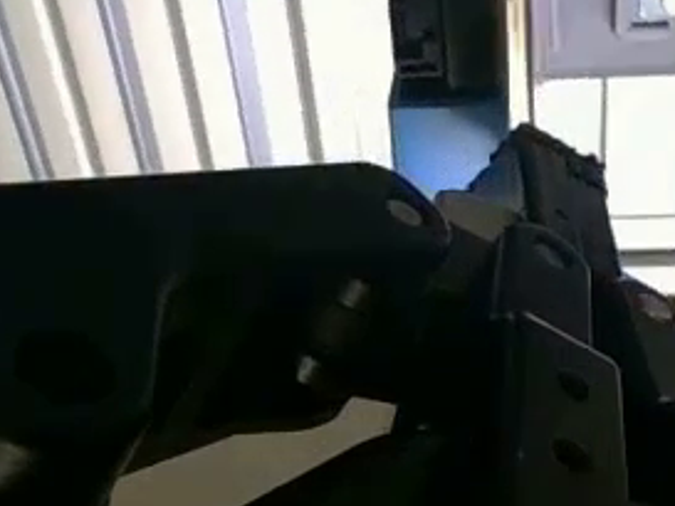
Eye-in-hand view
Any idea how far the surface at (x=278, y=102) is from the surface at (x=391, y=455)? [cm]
The straight-line distance between the surface at (x=278, y=102) and the surface at (x=391, y=455) is 27.3 cm.
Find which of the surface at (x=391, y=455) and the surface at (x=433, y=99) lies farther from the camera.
Between the surface at (x=433, y=99) and the surface at (x=391, y=455), the one that lies farther from the camera is the surface at (x=433, y=99).
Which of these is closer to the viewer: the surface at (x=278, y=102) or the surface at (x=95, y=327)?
The nearer to the camera, of the surface at (x=278, y=102) and the surface at (x=95, y=327), is the surface at (x=95, y=327).
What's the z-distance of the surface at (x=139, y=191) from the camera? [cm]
In this image, the depth of the surface at (x=139, y=191) is roughly 9.4 cm.
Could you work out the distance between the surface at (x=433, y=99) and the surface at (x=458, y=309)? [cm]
Measured in 3D, the distance from the surface at (x=433, y=99) to the surface at (x=458, y=309) is 7.1 cm.
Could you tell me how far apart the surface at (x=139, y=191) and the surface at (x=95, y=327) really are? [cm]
The estimated distance from the surface at (x=95, y=327) to the surface at (x=139, y=191) is 2.0 cm.
